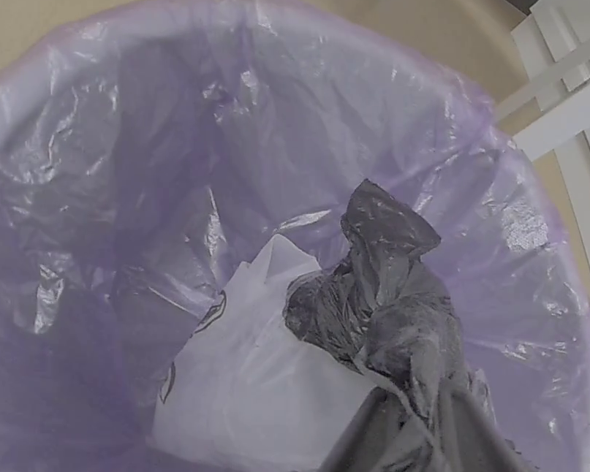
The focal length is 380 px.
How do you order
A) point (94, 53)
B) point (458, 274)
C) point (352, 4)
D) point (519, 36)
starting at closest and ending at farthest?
point (94, 53) → point (458, 274) → point (352, 4) → point (519, 36)

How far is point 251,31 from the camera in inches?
4.74

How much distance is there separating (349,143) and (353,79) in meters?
0.029

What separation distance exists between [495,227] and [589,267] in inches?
23.98

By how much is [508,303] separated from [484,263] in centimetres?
2.2

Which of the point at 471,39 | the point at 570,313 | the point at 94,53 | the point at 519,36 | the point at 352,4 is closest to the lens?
the point at 94,53

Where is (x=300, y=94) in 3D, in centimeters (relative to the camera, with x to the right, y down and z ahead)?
(0.0, -5.5, 14.6)

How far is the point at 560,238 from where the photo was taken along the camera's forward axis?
0.478ft

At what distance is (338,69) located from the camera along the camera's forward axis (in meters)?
0.142

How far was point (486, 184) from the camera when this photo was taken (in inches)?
6.22

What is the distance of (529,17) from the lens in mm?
748

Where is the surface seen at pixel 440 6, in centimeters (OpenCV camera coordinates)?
(29.4, -50.3, 69.2)

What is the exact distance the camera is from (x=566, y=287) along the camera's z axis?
0.465 feet

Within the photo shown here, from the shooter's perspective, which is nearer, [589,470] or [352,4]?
[589,470]

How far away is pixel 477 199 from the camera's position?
0.529 ft

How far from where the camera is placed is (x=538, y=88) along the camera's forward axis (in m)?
0.499

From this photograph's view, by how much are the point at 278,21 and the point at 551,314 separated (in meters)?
0.167

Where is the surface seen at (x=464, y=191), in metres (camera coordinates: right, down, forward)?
(0.078, -0.020, 0.163)

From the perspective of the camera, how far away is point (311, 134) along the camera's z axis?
16.1 centimetres

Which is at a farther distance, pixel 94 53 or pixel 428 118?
pixel 428 118

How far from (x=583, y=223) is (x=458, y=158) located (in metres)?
0.637

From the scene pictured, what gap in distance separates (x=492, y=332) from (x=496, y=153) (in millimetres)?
85
